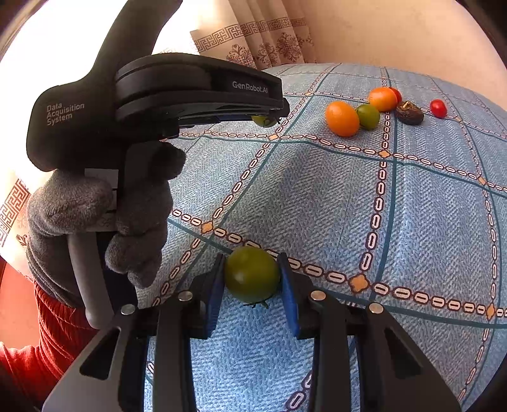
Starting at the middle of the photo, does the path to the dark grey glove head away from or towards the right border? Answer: away from
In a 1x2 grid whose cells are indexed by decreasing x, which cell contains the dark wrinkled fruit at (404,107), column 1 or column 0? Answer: column 0
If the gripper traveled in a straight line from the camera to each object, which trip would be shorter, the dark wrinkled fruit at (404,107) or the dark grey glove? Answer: the dark grey glove
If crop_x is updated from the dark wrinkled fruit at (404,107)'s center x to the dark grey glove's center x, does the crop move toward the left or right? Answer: left
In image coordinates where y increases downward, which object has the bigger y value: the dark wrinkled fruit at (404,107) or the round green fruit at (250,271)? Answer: the round green fruit
